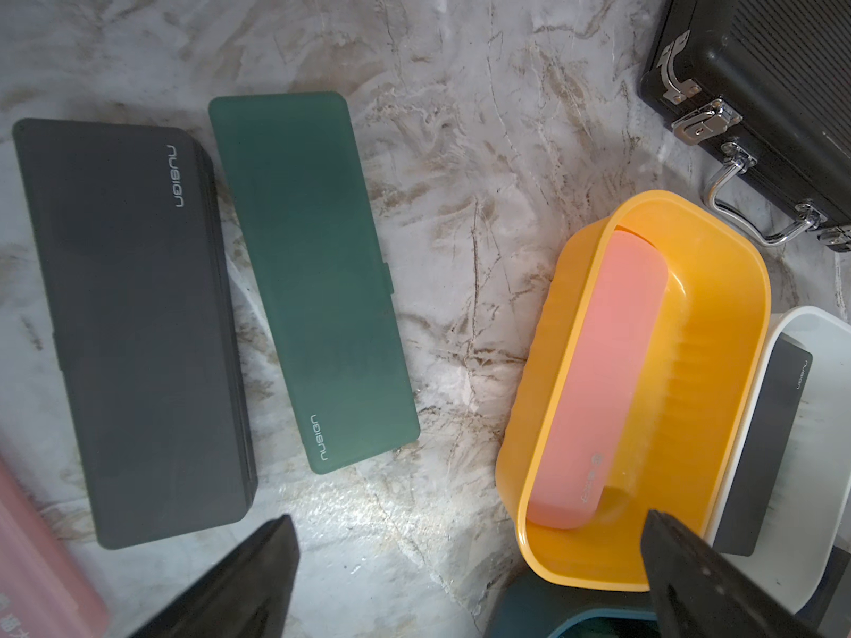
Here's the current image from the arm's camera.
Question: If the two vertical halves of the frame changed places, would the black case near (119, 184) be found to the right of the centre line?
Answer: Yes

Question: If an object at the centre and the pink pencil case near (598, 393) were listed from left to right, would the pink pencil case near (598, 393) be listed after or before the centre object?
Answer: After

Question: Where would the pink pencil case near (598, 393) land, top or bottom, once the image is given a quarter-turn clockwise?
Answer: Bottom

